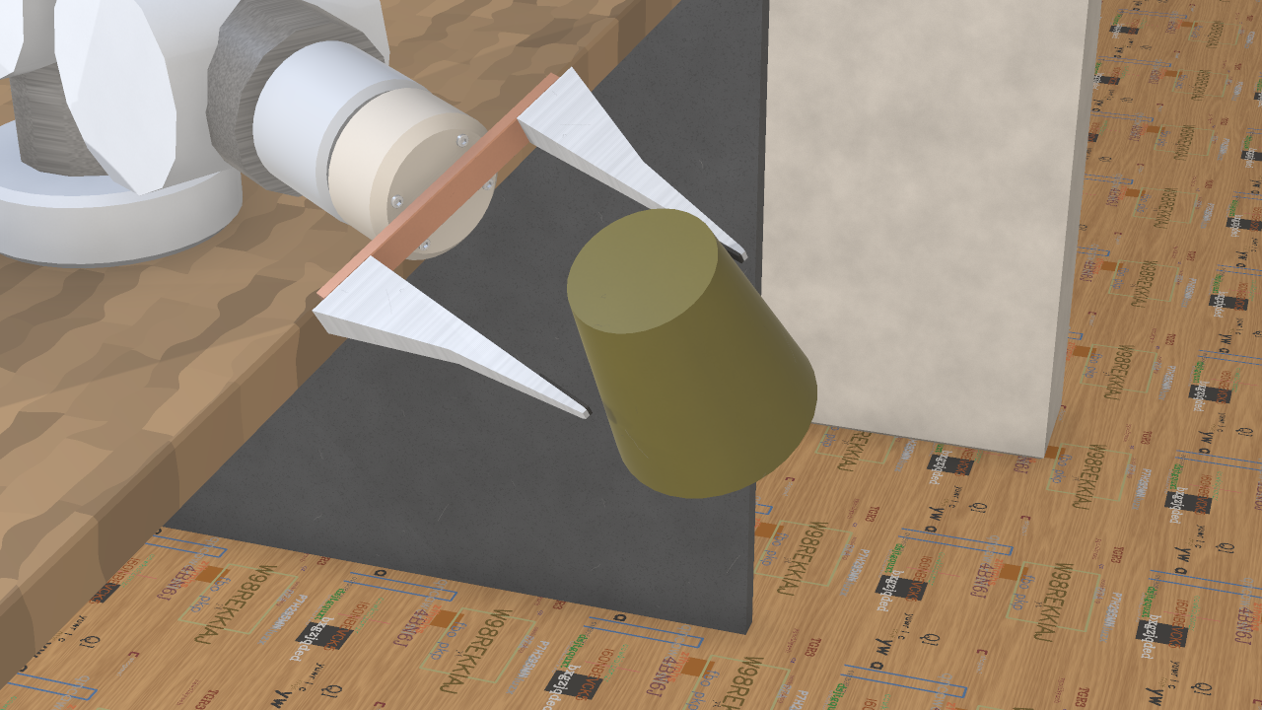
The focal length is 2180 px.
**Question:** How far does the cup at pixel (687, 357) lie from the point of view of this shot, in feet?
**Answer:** 2.3 ft

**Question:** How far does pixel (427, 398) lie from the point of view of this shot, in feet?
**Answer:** 5.9 ft

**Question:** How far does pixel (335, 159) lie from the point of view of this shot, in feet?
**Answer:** 2.7 ft

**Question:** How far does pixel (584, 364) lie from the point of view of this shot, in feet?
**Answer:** 5.7 ft

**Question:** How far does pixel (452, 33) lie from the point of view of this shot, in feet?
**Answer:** 4.1 ft

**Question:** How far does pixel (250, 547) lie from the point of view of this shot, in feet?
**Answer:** 6.3 ft

